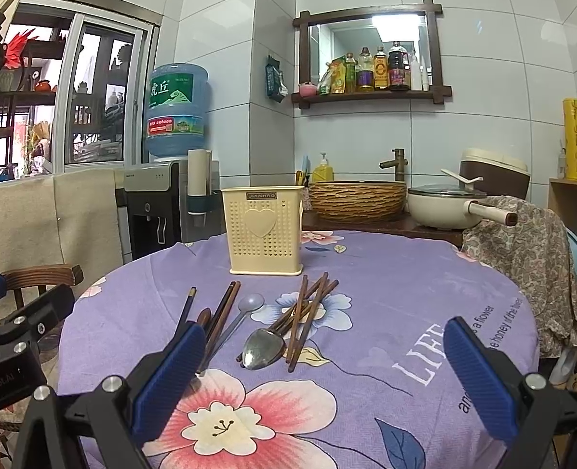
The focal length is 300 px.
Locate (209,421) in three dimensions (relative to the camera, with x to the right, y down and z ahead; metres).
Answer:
(-0.065, 0.141, 0.188)

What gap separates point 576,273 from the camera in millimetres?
639

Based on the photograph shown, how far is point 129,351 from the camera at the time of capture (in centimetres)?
27.8

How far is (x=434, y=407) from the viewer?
6.97 inches

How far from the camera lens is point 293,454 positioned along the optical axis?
0.155 m

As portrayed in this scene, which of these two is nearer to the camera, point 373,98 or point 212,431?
point 212,431

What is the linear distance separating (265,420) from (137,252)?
118.5 cm

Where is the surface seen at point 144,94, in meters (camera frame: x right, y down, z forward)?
(-0.705, -0.658, 1.175)

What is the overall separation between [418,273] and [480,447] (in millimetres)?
357

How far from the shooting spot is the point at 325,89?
1268 mm

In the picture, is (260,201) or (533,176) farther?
(533,176)

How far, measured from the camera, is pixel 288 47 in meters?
1.323

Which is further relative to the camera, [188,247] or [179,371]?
[188,247]

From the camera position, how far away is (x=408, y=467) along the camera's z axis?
0.430 ft

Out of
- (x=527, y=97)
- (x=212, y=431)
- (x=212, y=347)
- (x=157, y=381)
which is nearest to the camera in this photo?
(x=157, y=381)

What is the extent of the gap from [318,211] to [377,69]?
0.725 m

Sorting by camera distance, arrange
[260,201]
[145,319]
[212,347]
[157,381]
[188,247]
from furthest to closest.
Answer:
[188,247] > [260,201] > [145,319] > [212,347] > [157,381]

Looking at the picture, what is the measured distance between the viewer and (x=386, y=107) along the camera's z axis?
1247 millimetres

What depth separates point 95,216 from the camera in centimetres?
102.3

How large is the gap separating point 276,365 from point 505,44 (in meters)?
1.588

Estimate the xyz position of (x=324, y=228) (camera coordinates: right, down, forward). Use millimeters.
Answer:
(122, -20, 998)

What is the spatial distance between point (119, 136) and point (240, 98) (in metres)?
0.601

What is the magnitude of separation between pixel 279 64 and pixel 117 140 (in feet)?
2.721
